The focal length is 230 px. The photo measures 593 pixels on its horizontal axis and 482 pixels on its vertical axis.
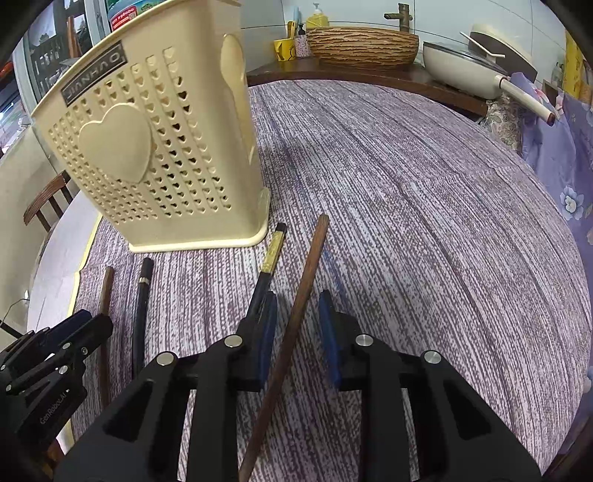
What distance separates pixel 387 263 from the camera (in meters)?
0.14

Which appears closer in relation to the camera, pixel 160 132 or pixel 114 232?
pixel 160 132

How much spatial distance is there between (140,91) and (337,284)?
146mm

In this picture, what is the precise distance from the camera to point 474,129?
0.26 meters

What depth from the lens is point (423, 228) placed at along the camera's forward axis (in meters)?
0.15

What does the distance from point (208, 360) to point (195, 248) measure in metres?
0.11

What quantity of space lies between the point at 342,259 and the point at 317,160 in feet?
0.38

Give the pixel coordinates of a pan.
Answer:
(467, 66)

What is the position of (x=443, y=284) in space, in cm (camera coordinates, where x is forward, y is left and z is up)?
(12.3, -9.4, -2.9)

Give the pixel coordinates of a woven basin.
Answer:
[363,44]

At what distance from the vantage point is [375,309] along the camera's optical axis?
0.399 feet

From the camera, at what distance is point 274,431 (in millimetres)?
85

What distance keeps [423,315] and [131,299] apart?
20.2 cm

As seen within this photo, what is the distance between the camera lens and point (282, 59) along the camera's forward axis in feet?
2.37

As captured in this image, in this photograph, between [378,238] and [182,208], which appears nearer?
[182,208]

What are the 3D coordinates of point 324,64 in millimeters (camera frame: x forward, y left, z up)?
(574, -88, 565)

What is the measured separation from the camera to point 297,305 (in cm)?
12.5

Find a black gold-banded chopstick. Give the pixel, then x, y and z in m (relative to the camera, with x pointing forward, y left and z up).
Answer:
(268, 259), at (0.144, 0.018, -0.013)

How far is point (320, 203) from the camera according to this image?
17.6cm

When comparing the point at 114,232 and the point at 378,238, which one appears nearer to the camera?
the point at 378,238
